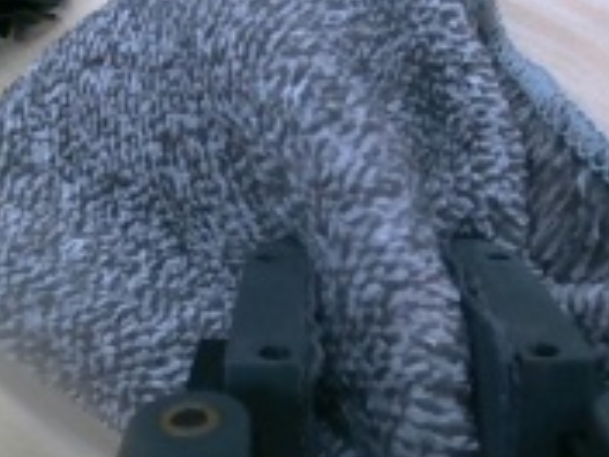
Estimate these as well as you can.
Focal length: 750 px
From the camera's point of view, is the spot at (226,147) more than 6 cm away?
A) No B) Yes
B)

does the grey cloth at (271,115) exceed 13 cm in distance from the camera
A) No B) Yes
A)

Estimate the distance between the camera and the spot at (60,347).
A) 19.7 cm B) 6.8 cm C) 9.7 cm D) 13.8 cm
C)

